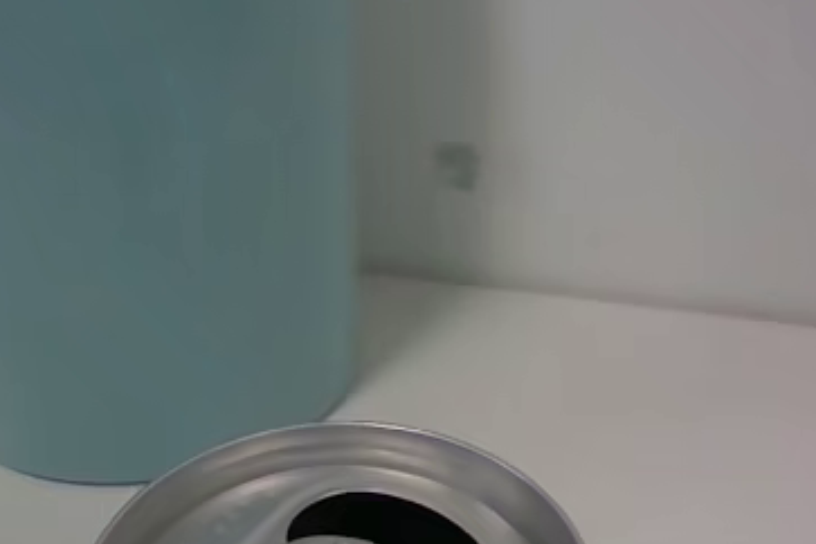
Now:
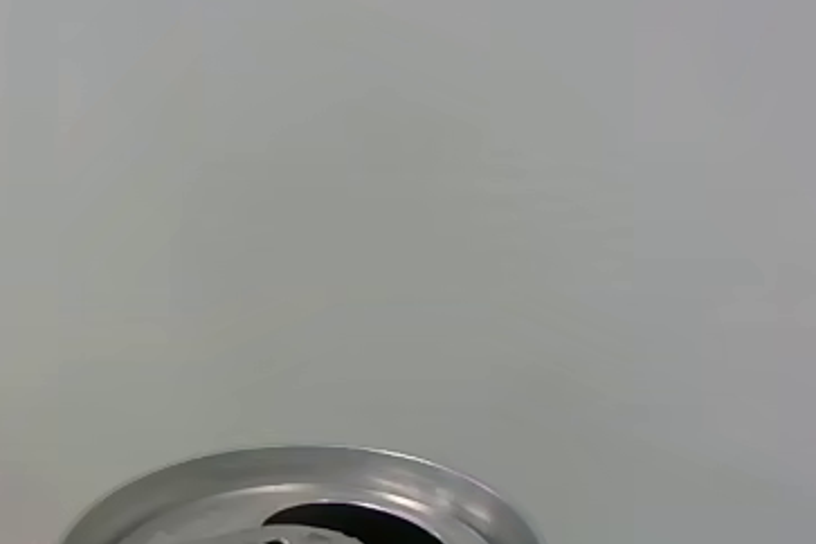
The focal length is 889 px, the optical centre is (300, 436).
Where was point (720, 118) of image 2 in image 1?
out of view
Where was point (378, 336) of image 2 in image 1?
out of view
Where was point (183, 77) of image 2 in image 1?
out of view
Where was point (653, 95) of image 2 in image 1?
out of view
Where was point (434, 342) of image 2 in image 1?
out of view
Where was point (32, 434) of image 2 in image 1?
out of view
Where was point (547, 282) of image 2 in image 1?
out of view
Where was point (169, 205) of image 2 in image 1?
out of view
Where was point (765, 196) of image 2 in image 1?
out of view
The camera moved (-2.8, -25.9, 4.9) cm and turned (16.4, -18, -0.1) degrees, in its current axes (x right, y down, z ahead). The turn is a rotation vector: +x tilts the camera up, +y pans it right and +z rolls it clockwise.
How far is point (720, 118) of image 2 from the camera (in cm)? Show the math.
Match in image 1: out of view, so can't triangulate
Depth by eye ≈ 20.7 cm
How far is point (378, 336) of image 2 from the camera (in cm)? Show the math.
Match in image 1: out of view, so can't triangulate
Depth by eye ≈ 28.7 cm
